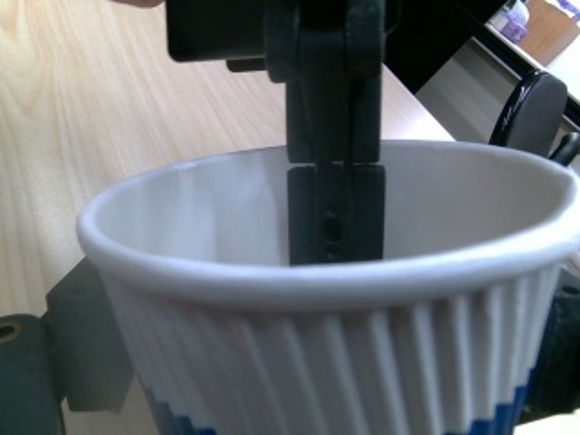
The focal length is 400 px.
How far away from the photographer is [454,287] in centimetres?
4.3

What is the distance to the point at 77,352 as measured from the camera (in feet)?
0.222

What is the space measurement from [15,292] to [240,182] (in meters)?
0.094

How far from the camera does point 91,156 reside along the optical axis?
0.193 metres

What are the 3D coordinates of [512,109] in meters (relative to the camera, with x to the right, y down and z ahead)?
(0.381, -0.186, 0.695)

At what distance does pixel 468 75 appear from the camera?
4.638 ft

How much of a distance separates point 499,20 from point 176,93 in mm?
2048

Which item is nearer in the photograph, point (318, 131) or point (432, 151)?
point (318, 131)

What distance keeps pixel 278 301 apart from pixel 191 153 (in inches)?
8.27

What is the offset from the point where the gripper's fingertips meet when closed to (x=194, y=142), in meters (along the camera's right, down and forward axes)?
(-0.063, -0.054, 0.133)

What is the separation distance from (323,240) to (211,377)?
35mm

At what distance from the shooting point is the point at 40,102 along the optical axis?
19.8 cm

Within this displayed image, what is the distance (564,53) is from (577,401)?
4.680m

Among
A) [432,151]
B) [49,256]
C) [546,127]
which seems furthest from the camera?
[546,127]

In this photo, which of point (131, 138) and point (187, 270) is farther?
point (131, 138)

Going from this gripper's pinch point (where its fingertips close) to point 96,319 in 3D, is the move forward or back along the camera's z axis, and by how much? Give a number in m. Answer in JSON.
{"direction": "back", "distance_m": 0.045}

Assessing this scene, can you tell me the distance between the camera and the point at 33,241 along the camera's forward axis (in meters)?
0.149

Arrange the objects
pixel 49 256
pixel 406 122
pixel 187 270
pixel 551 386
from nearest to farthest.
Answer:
pixel 187 270, pixel 551 386, pixel 49 256, pixel 406 122

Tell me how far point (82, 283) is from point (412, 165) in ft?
0.272

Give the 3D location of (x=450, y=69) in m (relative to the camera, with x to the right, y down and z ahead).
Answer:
(0.579, -0.536, 1.453)

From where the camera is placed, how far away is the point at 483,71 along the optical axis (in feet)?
4.513

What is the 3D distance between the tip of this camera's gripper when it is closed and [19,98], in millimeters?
175

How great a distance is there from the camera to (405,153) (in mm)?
106

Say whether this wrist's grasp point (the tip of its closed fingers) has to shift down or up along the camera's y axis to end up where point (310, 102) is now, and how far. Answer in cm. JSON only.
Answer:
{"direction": "up", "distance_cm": 2.4}

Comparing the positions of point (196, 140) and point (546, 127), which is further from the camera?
point (546, 127)

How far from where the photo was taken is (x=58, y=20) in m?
0.253

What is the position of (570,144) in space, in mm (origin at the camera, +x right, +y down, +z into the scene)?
(105, -28, 152)
